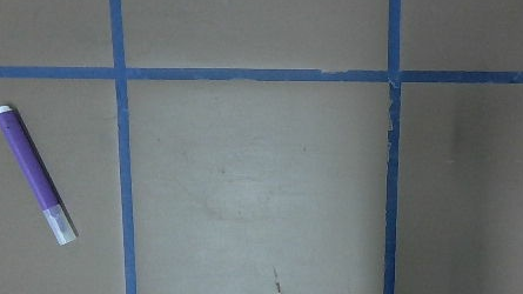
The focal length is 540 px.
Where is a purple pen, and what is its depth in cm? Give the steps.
Position in the image: (7, 119)
Edges: (1, 106), (69, 241)
Span in the image = √((69 - 1)² + (241 - 106)²) = 151 px
Physical span ≈ 13.3 cm
Depth = focal length · physical span / span in the image = 540 · 13.3 / 151 = 47.6 cm
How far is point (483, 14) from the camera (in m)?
0.461
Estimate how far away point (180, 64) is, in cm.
47.6
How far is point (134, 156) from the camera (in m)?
0.491
